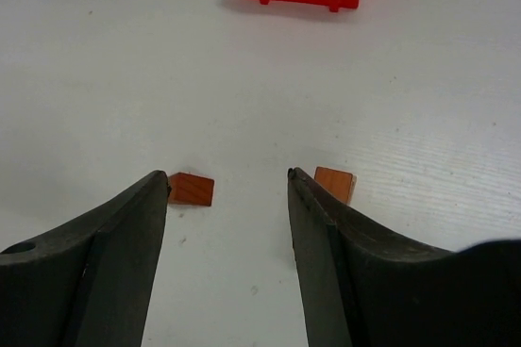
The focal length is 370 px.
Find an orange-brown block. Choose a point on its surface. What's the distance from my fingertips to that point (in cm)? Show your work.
Where the fingertips would meet: pixel (226, 176), depth ~ 14.9 cm
Orange-brown block: pixel (193, 190), depth ~ 38.7 cm
Forward = object depth - fingertip depth = 38.7 - 14.9 = 23.8 cm
Right of the fingertips ~ -4.3 cm
Down from the fingertips ~ 4.6 cm
Distance = sqrt(forward**2 + right**2 + down**2) = sqrt(23.8**2 + (-4.3)**2 + 4.6**2) = 24.6 cm
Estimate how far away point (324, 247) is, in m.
0.08
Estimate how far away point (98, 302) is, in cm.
7.9
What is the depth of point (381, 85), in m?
0.39
